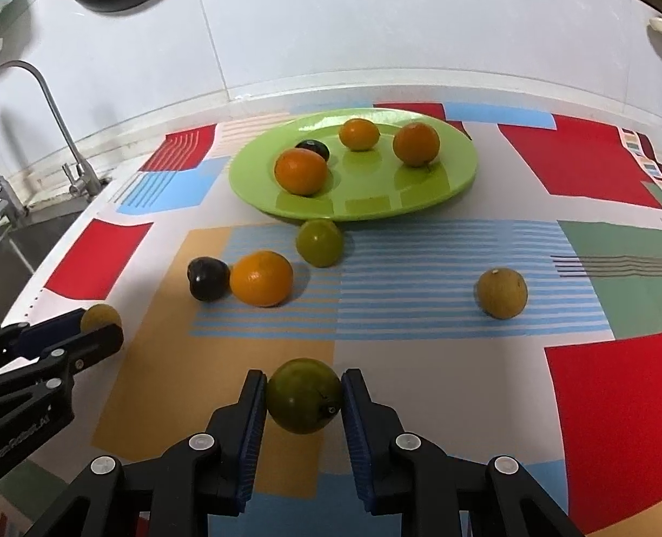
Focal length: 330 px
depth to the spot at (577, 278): 0.17 meters
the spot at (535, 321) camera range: 0.16 meters
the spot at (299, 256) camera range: 0.21 meters
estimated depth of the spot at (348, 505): 0.11 meters
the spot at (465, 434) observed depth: 0.12 meters
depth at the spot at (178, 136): 0.40 meters
